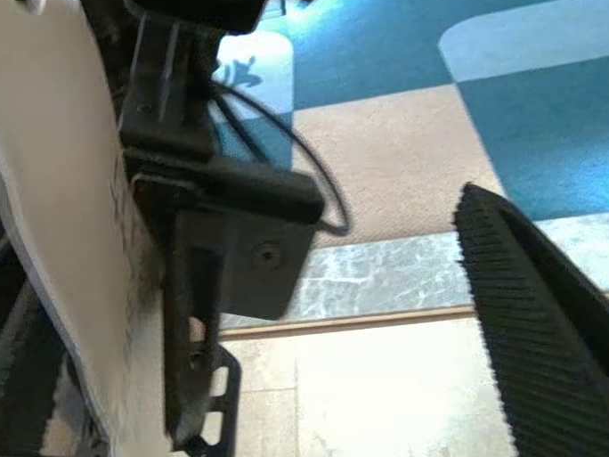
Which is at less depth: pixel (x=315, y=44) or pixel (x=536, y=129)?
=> pixel (x=536, y=129)
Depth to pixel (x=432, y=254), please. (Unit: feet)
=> 4.4
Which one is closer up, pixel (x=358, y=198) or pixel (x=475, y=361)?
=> pixel (x=475, y=361)
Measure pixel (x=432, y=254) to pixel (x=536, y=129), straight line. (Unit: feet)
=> 1.8
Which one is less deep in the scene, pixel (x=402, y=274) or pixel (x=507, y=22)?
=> pixel (x=402, y=274)
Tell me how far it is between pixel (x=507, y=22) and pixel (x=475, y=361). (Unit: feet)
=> 4.8
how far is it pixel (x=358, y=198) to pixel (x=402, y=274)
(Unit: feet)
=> 1.0
